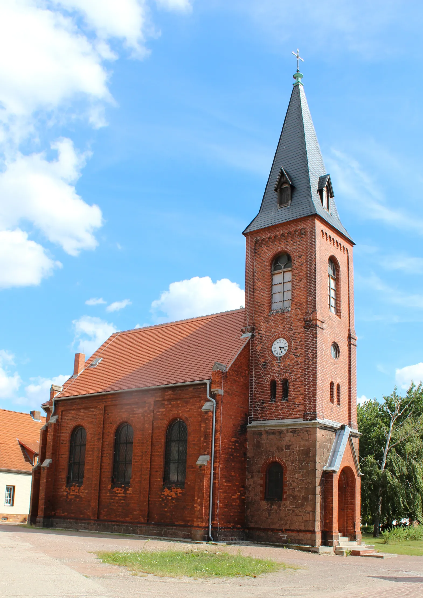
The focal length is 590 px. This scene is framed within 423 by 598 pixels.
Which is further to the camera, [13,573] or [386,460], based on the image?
[386,460]

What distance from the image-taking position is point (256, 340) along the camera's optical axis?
26.7 m

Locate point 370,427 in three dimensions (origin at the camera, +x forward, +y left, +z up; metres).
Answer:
(40.09, -10.82, -8.72)

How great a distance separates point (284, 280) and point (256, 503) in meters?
9.71

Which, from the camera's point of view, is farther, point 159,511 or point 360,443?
point 360,443

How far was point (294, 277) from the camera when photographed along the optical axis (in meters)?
26.2

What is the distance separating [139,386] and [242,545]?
28.3ft

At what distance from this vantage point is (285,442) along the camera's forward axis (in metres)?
24.1

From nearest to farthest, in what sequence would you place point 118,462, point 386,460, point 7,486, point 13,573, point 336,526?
point 13,573, point 336,526, point 118,462, point 386,460, point 7,486

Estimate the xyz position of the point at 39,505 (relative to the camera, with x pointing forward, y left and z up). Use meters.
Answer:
(29.83, 8.68, -10.44)

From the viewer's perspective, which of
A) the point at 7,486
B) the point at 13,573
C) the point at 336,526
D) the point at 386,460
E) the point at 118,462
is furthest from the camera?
the point at 7,486

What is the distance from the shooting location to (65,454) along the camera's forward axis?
3038 cm

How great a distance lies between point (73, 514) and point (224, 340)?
11.3m

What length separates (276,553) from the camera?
66.6 ft

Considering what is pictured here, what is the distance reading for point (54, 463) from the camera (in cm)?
3058

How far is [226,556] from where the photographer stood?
17.4 metres

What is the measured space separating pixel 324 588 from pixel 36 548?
31.4 feet

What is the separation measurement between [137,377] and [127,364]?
8.12 ft

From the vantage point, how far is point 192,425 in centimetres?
2488

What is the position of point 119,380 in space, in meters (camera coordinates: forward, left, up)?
(29.41, 4.57, -4.06)

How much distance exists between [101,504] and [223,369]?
9292 mm

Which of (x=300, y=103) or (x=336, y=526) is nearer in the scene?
(x=336, y=526)

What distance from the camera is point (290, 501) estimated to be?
23.3 metres
